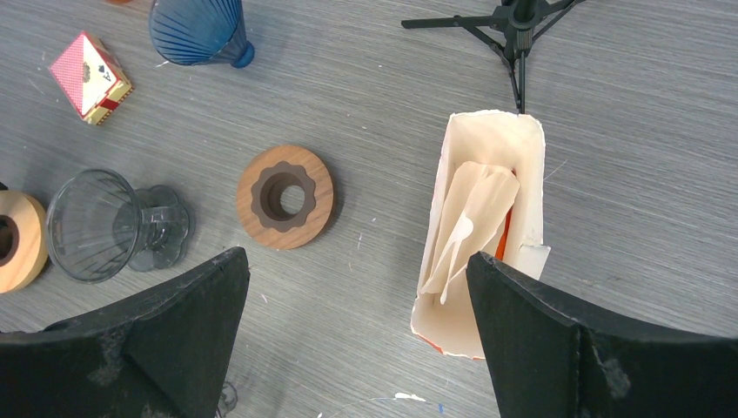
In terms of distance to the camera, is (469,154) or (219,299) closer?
(219,299)

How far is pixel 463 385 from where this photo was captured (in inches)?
12.99

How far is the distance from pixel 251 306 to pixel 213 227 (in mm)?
94

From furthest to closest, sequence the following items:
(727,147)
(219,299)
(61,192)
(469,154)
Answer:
(61,192), (727,147), (469,154), (219,299)

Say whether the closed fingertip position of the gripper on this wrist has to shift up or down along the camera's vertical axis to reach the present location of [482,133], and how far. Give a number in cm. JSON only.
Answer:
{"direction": "up", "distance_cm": 6.6}

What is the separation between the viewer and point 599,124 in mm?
324

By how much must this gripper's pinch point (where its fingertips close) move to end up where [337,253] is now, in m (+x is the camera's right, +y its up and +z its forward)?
(-0.023, -0.021, 0.218)

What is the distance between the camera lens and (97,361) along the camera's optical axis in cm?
6.5

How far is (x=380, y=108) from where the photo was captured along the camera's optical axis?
1.215 ft

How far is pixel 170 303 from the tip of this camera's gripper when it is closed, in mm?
74

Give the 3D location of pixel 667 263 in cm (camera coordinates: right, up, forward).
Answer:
(24.7, -4.1, 30.4)

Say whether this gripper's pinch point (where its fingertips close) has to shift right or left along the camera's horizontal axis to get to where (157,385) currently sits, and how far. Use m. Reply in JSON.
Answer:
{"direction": "left", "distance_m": 0.044}

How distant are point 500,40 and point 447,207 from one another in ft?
0.695

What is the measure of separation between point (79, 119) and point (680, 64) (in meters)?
0.632

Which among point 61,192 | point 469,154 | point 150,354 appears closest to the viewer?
point 150,354

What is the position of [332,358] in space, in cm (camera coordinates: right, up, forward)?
(-3.1, -13.8, 35.9)

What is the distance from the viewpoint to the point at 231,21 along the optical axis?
0.348 meters

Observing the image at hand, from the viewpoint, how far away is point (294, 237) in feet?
1.148

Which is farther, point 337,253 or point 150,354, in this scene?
point 337,253

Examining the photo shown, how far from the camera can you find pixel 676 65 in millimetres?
315

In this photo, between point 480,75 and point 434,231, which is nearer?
point 434,231

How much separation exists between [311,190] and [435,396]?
217 millimetres

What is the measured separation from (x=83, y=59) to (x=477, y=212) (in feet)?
1.589

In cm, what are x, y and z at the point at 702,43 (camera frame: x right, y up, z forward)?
(28.3, 14.3, 31.2)

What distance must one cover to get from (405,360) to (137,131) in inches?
15.34

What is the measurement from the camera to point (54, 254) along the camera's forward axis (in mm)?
336

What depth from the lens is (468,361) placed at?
1.085ft
